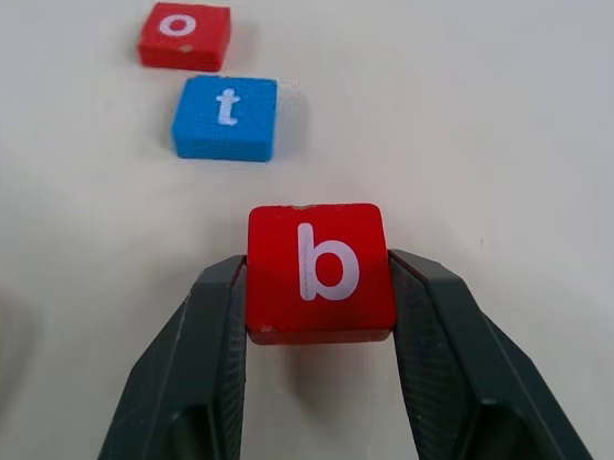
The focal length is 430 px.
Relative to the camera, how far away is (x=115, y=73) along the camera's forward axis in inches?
6.60

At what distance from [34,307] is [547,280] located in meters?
0.14

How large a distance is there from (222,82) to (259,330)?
95mm

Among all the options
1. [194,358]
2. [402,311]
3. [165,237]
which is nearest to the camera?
[194,358]

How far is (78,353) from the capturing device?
0.10 meters

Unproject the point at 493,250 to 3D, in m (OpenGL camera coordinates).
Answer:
(0.056, -0.006, -0.131)

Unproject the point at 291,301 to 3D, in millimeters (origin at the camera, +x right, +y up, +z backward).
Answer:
(-3, -15, -92)

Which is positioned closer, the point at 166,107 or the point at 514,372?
the point at 514,372

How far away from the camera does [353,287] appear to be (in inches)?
3.70

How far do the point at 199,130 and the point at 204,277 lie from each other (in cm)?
6.7

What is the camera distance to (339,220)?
0.10 m

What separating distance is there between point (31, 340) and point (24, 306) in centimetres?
1.0

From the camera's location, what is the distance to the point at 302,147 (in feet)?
0.49

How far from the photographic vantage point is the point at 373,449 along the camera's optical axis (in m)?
0.10

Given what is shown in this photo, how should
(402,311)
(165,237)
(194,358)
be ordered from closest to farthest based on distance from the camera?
1. (194,358)
2. (402,311)
3. (165,237)

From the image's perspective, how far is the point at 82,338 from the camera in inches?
4.15

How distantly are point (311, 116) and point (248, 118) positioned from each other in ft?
0.10

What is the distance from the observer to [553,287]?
0.12 m

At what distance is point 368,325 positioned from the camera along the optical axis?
90 mm

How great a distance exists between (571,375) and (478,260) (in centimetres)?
3.8

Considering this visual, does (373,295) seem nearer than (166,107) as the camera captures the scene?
Yes

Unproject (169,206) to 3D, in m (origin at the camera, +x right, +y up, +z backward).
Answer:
(-0.043, 0.007, -0.133)

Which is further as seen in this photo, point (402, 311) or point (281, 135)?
point (281, 135)
